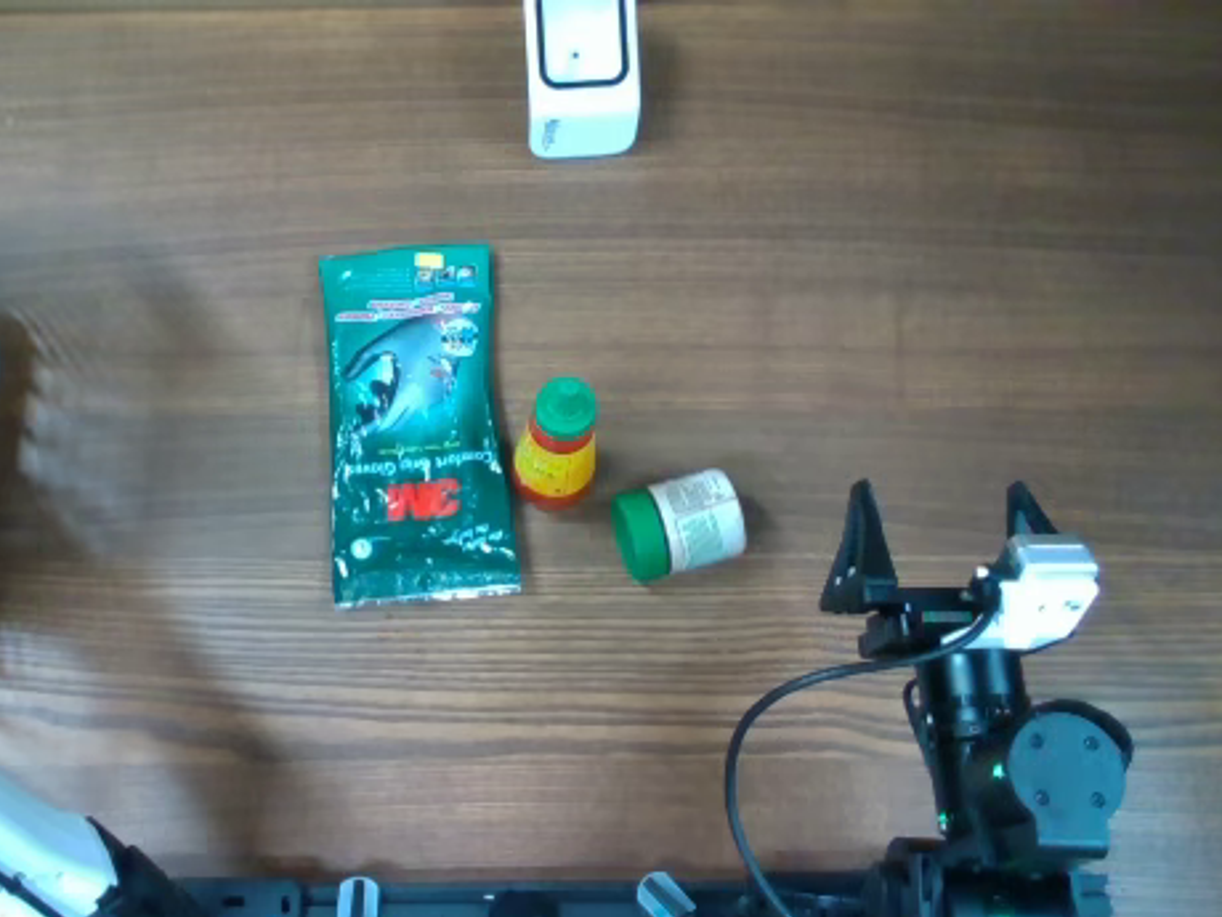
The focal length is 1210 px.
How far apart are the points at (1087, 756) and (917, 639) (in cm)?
12.1
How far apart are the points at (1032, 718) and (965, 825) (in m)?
0.09
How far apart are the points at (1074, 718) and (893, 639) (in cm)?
11.4
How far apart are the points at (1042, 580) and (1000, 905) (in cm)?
19.2
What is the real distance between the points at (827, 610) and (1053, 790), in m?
0.18
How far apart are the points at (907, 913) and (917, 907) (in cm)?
1.7
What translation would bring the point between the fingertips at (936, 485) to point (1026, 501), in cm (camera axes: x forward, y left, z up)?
-1.3, -4.9, -0.9
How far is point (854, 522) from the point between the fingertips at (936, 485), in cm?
5.7
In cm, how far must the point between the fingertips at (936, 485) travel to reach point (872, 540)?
7.5
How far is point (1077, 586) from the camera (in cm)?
69.2
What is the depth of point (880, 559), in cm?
68.8
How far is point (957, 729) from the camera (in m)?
0.67
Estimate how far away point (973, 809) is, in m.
0.65
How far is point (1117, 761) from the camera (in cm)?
58.3
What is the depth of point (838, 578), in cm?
73.2
